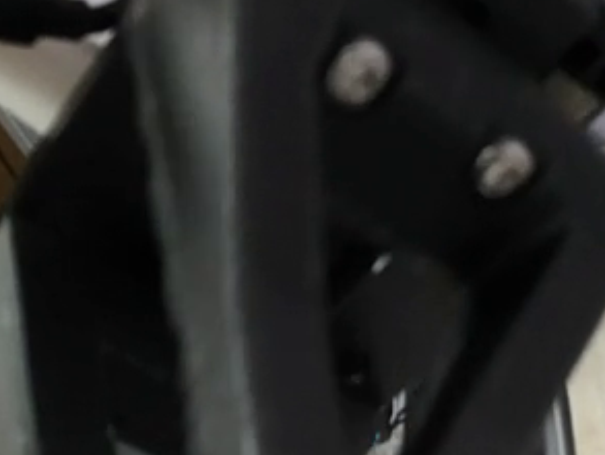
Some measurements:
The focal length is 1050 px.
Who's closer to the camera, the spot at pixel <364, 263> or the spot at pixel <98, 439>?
The spot at pixel <98, 439>.
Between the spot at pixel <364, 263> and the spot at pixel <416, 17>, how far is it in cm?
4.4 cm.
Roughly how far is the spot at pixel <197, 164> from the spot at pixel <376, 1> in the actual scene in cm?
2.9 cm.
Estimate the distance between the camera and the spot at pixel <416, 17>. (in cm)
11.6 cm.
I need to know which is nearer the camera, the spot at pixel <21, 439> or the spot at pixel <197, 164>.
The spot at pixel <197, 164>.
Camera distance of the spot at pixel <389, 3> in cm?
11.4 cm.
